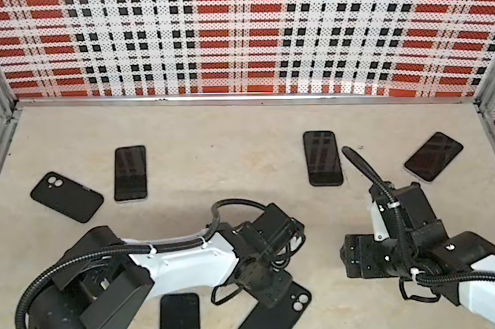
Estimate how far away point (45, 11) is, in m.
1.081
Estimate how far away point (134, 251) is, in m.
0.539
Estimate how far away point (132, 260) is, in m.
0.527
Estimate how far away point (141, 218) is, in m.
1.029
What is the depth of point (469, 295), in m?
0.569
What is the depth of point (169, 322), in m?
0.878
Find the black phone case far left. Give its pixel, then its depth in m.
(59, 192), 1.067 m
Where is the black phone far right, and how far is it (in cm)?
(436, 154), 115.7 cm
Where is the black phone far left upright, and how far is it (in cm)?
(131, 173), 121.8 cm
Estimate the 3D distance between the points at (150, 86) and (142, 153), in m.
0.229
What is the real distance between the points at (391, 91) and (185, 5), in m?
0.566
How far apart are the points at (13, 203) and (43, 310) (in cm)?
61.1
